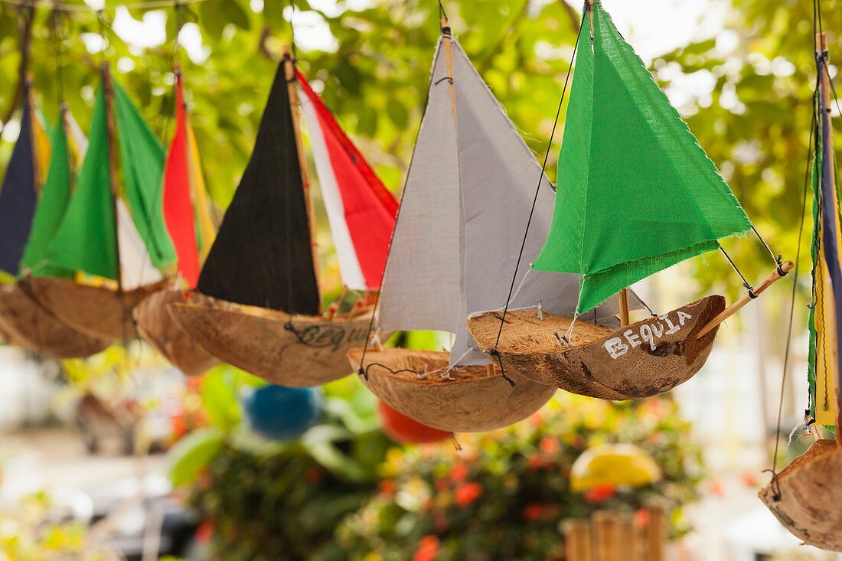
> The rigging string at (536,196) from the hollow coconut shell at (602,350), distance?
4.0 inches.
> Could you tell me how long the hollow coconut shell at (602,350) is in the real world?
4.8 inches.
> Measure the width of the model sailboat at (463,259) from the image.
5.4 inches.
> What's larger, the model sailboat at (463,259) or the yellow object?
The model sailboat.
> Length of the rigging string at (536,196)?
8.0 inches.
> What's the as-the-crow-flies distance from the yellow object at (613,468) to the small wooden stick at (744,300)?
43.0 inches.
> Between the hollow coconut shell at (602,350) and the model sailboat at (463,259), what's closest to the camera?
The hollow coconut shell.
